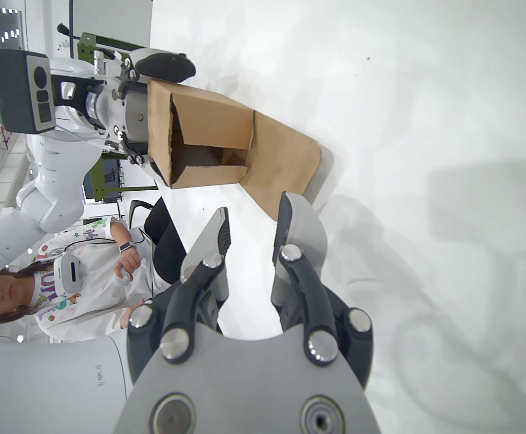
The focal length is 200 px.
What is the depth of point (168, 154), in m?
0.167
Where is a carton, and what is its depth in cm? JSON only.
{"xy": [205, 137], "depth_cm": 16.4}
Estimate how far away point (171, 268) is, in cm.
79.4
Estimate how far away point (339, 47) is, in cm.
11.4
